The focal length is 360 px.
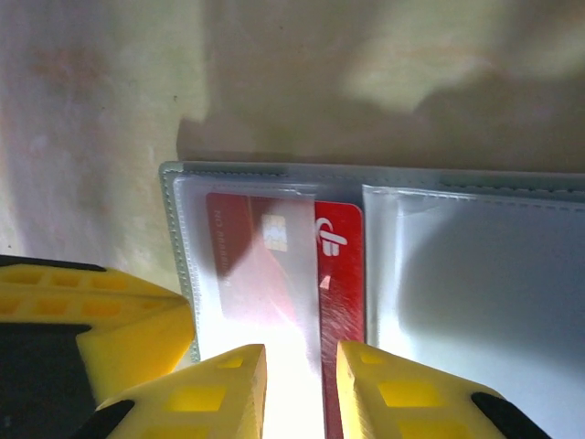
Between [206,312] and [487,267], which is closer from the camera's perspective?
[487,267]

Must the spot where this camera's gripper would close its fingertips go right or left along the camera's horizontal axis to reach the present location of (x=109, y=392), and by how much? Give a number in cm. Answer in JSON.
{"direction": "left", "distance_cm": 5.1}

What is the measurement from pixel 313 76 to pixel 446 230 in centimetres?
5.2

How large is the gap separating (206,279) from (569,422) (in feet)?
0.358

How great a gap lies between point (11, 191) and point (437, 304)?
29.8 cm

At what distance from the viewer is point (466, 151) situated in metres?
0.078

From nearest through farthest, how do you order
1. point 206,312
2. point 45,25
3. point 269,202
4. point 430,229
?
1. point 430,229
2. point 269,202
3. point 206,312
4. point 45,25

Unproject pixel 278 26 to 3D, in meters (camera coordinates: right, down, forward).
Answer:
(-0.005, -0.052, 0.096)

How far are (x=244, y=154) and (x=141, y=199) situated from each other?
6.9 centimetres

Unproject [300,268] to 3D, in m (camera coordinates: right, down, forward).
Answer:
(0.001, 0.014, 0.103)

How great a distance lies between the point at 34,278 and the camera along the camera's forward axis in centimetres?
11.3

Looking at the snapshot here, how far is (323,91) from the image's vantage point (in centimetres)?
9.4

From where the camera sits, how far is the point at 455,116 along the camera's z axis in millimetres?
77

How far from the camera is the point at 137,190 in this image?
159 millimetres

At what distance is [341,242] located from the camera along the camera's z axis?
3.61 inches

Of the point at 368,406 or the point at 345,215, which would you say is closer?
the point at 368,406

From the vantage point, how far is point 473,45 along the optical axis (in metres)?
0.072

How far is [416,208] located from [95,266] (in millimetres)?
113

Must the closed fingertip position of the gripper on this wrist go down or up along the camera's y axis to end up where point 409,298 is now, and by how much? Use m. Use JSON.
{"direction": "up", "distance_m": 0.017}

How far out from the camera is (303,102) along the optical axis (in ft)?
0.321

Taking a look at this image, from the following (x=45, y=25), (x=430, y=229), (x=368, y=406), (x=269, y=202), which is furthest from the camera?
(x=45, y=25)

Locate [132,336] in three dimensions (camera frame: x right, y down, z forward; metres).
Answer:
(-0.045, 0.032, 0.098)

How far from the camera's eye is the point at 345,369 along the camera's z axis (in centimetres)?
7.9

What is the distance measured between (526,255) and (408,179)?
3.0 centimetres

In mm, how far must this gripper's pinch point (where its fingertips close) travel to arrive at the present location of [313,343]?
15

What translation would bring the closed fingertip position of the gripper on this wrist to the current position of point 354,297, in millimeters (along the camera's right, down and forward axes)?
(14, -16, 1)

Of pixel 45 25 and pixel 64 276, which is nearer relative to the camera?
pixel 64 276
